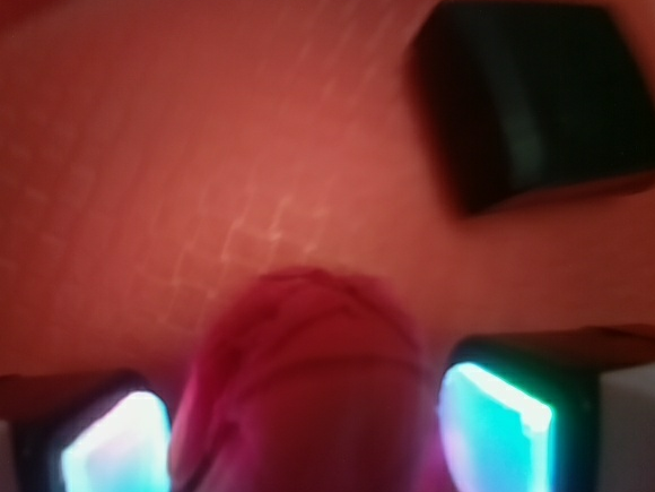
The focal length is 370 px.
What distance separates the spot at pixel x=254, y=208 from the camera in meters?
I'd say 0.084 m.
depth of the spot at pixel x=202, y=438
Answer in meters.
It's about 0.072 m away.
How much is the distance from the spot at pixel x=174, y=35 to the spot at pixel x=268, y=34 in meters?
0.022 m or so.
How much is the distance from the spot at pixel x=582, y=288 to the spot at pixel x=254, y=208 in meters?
I'd say 0.084 m.
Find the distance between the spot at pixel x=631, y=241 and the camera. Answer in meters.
0.098 m.
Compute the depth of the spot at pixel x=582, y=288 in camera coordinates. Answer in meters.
Around 0.094 m.
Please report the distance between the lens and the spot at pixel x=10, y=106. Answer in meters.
Around 0.077 m.
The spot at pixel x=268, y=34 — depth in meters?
Around 0.089 m.
